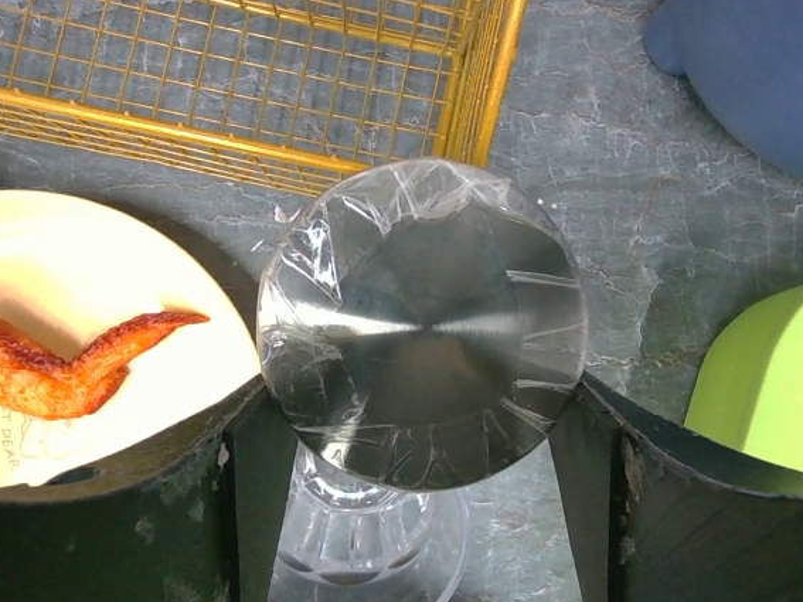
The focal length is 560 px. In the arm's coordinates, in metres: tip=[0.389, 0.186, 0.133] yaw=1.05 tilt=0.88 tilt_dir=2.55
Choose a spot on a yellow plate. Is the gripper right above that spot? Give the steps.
Yellow plate: pixel (71, 267)
Spot straight below the gripper: (421, 370)
Error right in the image ≈ -0.145 m
Error up in the image ≈ 0.034 m
Image right, in the arm's axes = (cos(yaw), sin(yaw)) = (cos(1.05), sin(1.05)) = (0.498, 0.867)
Image up, in the arm's axes = (-sin(yaw), cos(yaw)) = (-0.867, 0.498)
Move = error right × image right + error up × image up = -0.145 × (0.498, 0.867) + 0.034 × (-0.867, 0.498) = (-0.102, -0.109) m
Goal = tip + move = (0.389, 0.186) + (-0.102, -0.109) = (0.287, 0.077) m
Length of the move = √((-0.102)² + (-0.109)²) = 0.149 m
Lined up (within 0.02 m)? 0.149 ≥ 0.02, so no
